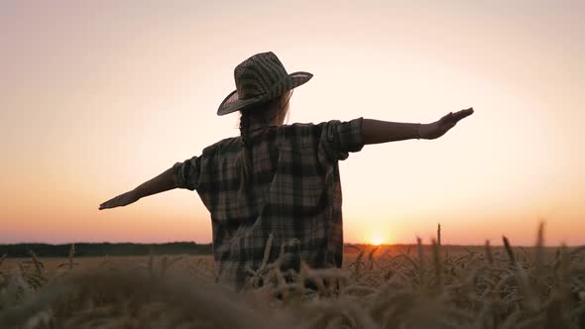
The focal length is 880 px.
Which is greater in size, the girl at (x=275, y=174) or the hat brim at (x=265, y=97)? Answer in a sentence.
Out of the girl at (x=275, y=174) and the hat brim at (x=265, y=97), the one that is bigger in person is the girl.
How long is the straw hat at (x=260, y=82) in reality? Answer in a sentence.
Measured along its longest side, the straw hat at (x=260, y=82) is about 1.2 feet.
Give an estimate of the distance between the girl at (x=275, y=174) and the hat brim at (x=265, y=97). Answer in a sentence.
The direct distance between the girl at (x=275, y=174) and the hat brim at (x=265, y=97) works out to 1.1 feet.
